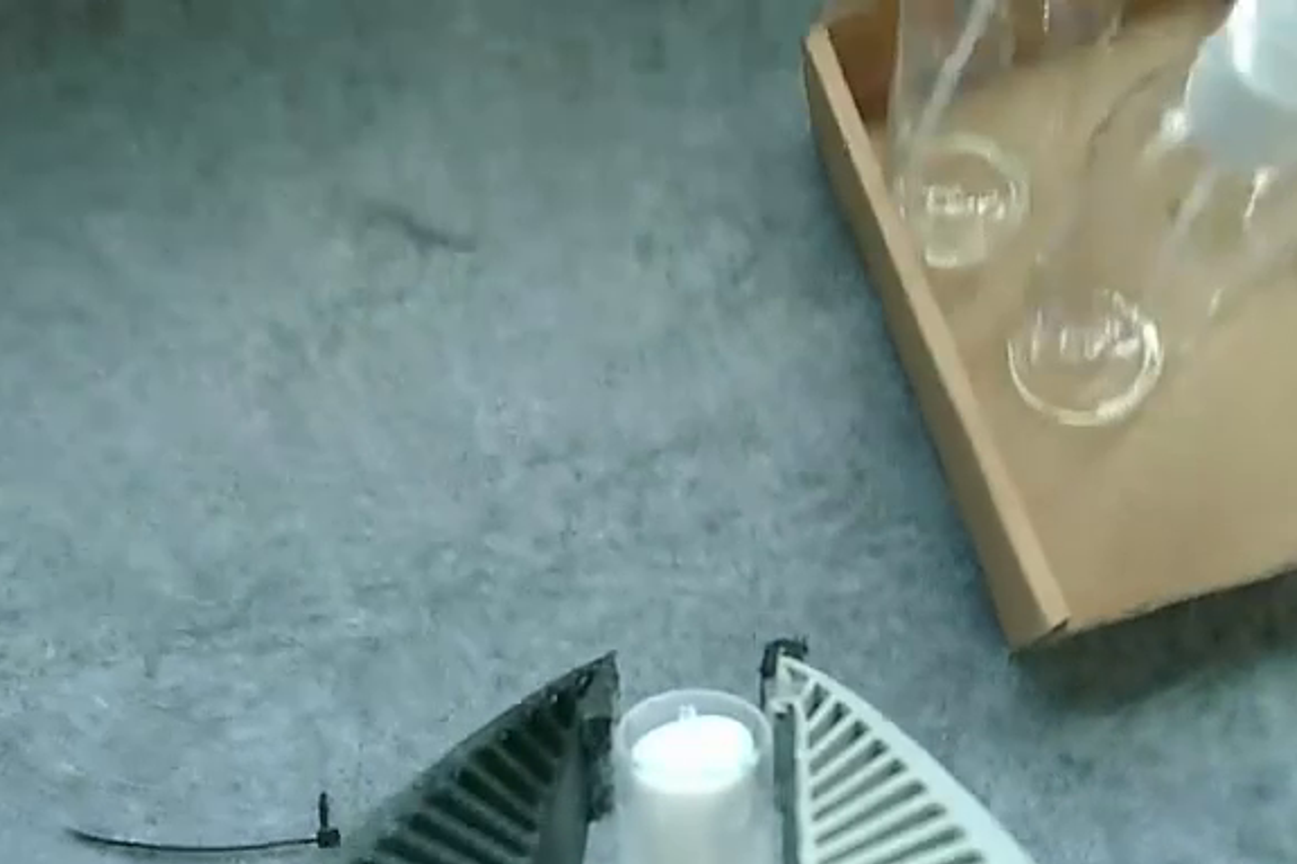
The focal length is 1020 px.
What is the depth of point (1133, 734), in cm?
24.4
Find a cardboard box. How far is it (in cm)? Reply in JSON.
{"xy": [1243, 474], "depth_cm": 24.9}
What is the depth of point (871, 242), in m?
0.251
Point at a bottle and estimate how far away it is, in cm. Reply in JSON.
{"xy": [1230, 140], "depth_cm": 16.1}
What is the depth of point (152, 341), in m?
0.300
